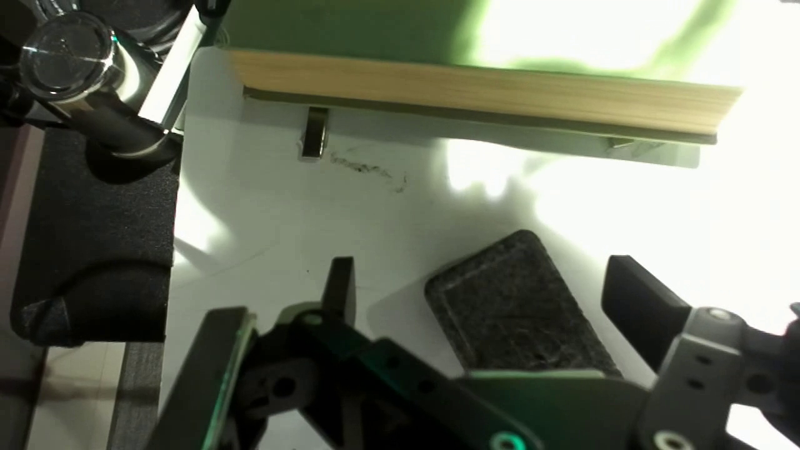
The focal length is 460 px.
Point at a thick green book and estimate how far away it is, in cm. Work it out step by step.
Position in the image: (617, 66)
Opposite edges: (237, 69), (738, 69)
Apparent span = 738 - 237 = 501 px
Actual span ~ 20.3 cm
Depth = focal length * actual span / apparent span = 460 * 20.3 / 501 = 18.6 cm
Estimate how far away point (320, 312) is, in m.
0.12
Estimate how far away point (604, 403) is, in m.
0.09
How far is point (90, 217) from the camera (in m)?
0.31
